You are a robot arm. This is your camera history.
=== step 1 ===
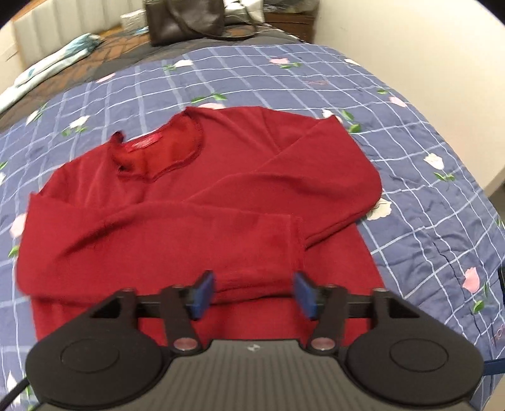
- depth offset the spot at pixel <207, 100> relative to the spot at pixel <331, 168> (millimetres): 74
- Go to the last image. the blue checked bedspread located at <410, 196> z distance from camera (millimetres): 275
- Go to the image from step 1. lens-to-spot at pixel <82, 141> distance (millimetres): 291
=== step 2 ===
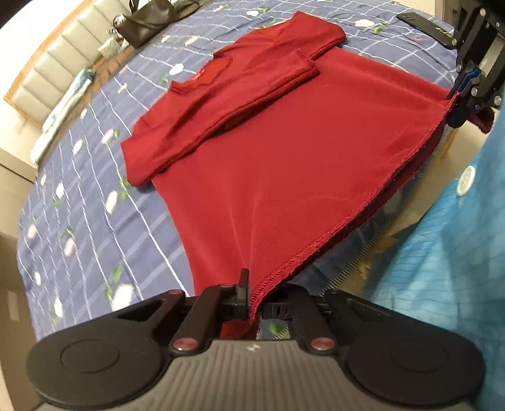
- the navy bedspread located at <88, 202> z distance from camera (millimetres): 445
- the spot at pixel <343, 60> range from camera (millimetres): 284
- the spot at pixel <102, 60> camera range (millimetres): 1144
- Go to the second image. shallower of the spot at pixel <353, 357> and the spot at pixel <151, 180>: spot at pixel <353, 357>
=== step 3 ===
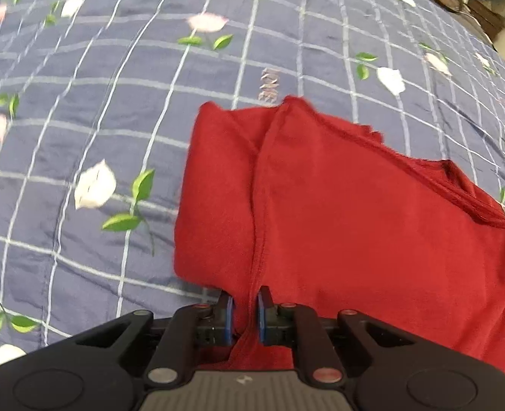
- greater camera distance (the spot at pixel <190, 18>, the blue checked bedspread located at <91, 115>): spot at pixel <190, 18>
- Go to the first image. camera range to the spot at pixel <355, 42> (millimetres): 1122
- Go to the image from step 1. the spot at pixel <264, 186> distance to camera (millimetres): 252
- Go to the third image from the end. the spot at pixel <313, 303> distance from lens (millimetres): 95
